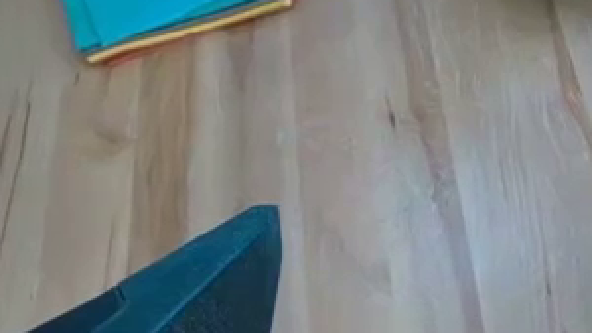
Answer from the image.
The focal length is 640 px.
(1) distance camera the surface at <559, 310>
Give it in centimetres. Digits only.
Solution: 31.6
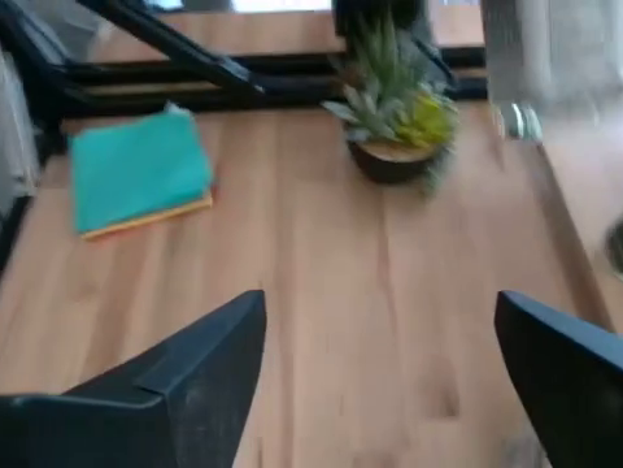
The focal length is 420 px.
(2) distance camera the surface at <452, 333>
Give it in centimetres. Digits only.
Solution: 34.6
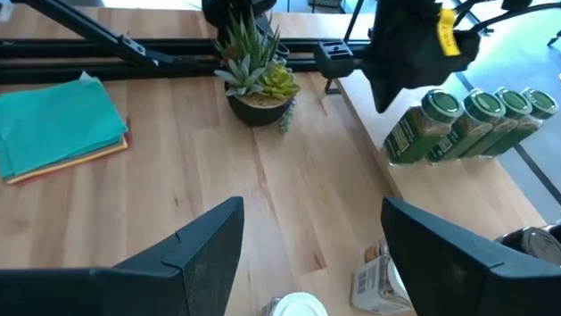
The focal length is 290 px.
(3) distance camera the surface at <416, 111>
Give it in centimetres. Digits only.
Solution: 34.4
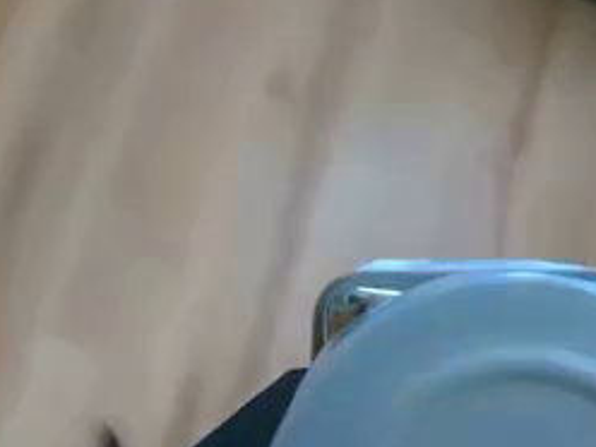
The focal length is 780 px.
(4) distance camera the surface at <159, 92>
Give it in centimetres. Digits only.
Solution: 35.3
